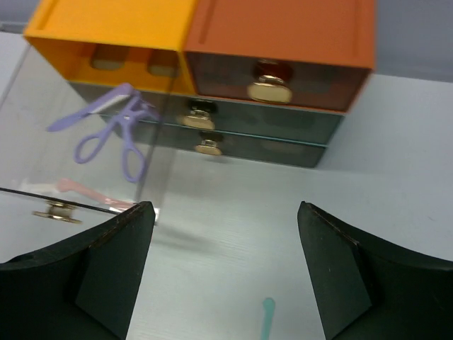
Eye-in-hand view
Forward distance along the approach axis, fingertips to the curler at pixel (126, 122)?
Answer: 143 mm more.
Tell me which way, left or right, the TCP should go for the box at pixel (283, 35).
Answer: Looks like right.
What is the forward (approach-axis) distance from the jaw tips to the box at pixel (283, 35)?
Answer: 164 mm from the fingertips.
How much left-right adjustment before the fingers are lined up with the curler at pixel (126, 122)?
Answer: Just about 102 mm to the left.
